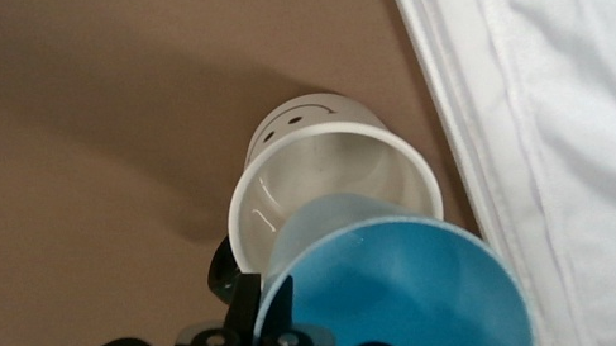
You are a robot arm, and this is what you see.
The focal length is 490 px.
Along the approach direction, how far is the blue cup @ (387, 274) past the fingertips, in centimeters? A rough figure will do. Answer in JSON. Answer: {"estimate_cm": 3}
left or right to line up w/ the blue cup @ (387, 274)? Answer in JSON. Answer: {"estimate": "right"}
